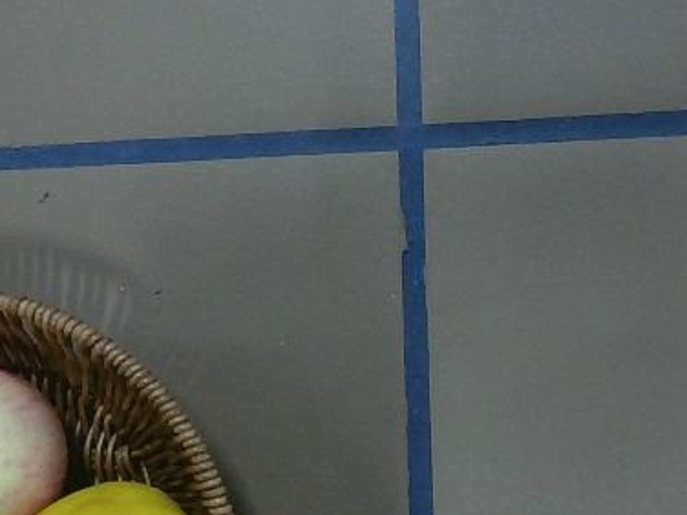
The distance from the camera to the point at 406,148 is 347 mm.
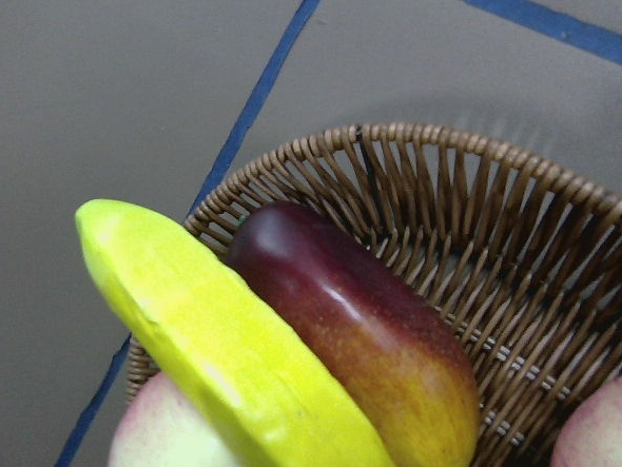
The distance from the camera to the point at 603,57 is 186 mm.
